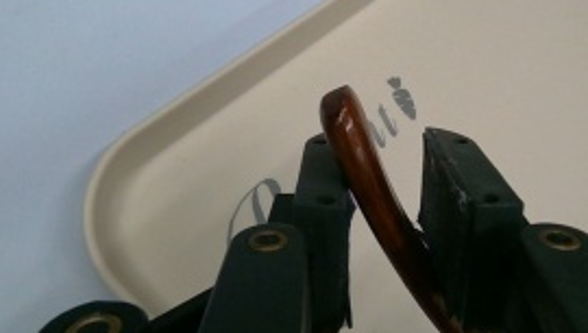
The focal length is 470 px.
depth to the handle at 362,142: 0.089 m
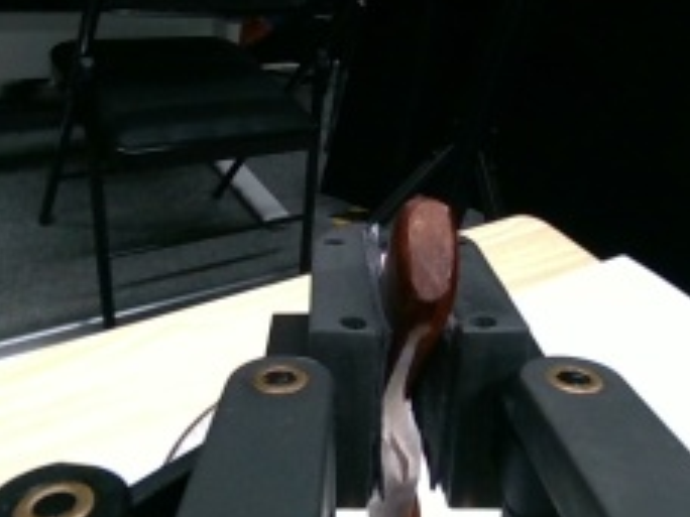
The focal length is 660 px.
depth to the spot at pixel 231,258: 1.483 m
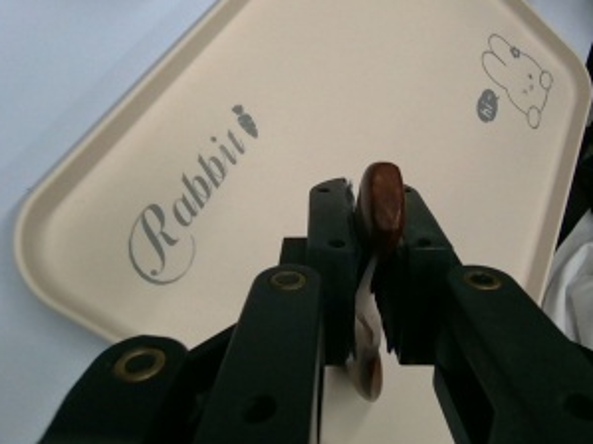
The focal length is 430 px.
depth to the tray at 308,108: 0.250 m
